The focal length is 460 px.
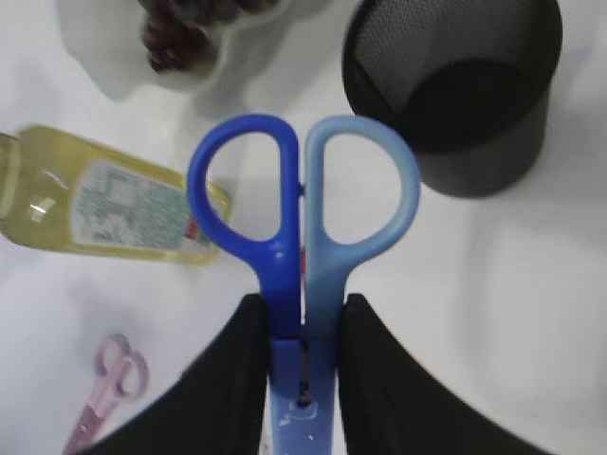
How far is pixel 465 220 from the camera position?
0.886ft

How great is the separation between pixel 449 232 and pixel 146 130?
0.26 meters

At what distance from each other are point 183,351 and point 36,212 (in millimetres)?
161

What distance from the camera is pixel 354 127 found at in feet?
0.32

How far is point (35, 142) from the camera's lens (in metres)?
0.23

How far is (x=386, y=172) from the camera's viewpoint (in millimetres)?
295

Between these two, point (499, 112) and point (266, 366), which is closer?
point (266, 366)

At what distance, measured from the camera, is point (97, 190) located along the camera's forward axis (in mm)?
238

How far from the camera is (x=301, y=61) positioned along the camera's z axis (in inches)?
13.14

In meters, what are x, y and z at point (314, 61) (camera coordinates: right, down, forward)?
(0.006, -0.105, 0.329)

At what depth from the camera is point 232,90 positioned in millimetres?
357

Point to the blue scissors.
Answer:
[303, 213]

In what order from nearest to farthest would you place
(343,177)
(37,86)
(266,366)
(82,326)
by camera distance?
(266,366) < (343,177) < (82,326) < (37,86)

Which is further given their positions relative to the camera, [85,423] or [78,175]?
[85,423]

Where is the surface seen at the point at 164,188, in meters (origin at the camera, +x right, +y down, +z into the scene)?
(-0.085, -0.013, 0.280)

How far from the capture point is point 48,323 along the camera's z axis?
1.341ft

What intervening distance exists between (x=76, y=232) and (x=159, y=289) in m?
0.14

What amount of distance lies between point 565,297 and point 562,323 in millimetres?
14
